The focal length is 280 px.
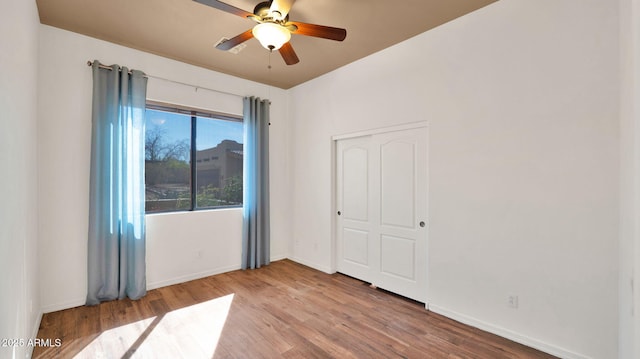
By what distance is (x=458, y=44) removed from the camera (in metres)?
2.83

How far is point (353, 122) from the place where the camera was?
3.93m

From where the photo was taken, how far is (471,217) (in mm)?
2748

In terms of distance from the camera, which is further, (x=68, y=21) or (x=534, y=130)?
(x=68, y=21)

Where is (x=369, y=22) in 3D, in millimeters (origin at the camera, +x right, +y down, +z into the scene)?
(510, -1617, 2869)

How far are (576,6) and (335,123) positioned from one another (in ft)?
8.98

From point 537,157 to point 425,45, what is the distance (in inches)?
64.4

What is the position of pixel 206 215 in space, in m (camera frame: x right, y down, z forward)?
(-1.68, 0.53, 4.12)

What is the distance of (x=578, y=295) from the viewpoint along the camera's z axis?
2.18 meters

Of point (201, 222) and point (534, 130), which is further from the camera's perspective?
point (201, 222)

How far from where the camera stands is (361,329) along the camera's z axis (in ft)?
8.72

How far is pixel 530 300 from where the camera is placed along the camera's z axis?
2.39 meters

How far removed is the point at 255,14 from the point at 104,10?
5.05 ft

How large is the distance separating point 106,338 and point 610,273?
414 centimetres

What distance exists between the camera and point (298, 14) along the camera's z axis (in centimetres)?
269

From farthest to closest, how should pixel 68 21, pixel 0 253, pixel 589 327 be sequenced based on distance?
pixel 68 21 > pixel 589 327 > pixel 0 253

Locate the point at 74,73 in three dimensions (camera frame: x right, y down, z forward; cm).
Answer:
(-271, -117, 307)

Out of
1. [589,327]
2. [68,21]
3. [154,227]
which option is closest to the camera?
[589,327]

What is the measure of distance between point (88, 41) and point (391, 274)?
14.7ft

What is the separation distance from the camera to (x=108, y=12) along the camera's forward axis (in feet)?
8.82

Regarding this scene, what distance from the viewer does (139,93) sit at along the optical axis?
134 inches

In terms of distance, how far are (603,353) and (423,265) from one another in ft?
4.82

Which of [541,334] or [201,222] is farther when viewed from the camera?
[201,222]
